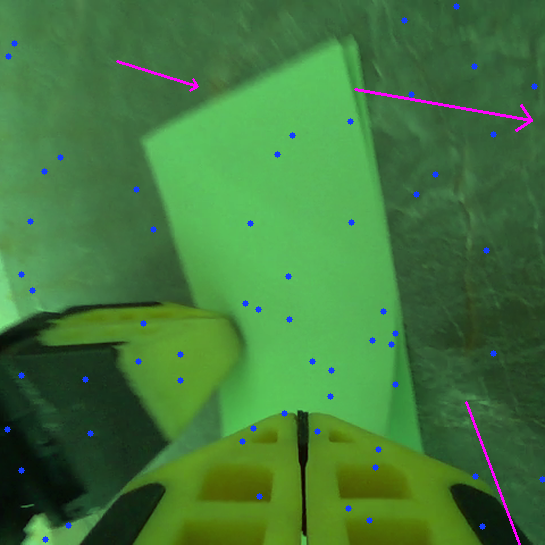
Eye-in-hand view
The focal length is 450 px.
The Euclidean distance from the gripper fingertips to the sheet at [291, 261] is 2.0 inches.
